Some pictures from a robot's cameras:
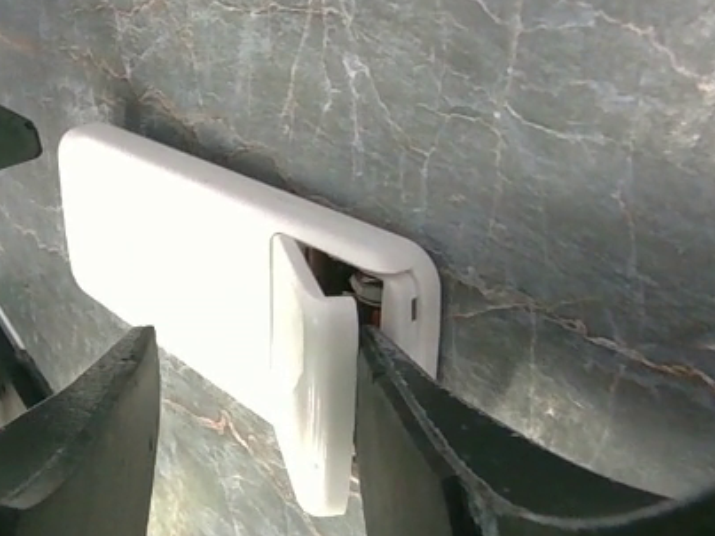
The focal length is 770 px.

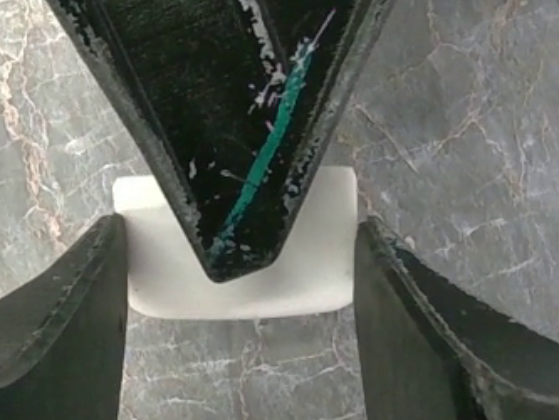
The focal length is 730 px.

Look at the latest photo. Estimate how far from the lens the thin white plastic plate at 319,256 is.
Close to 15.1 cm.
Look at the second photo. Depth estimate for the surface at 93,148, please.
Roughly 21.2 cm from the viewpoint.
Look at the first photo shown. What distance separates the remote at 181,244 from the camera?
It's 18.6 cm away.
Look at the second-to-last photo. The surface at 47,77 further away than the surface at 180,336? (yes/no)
Yes.
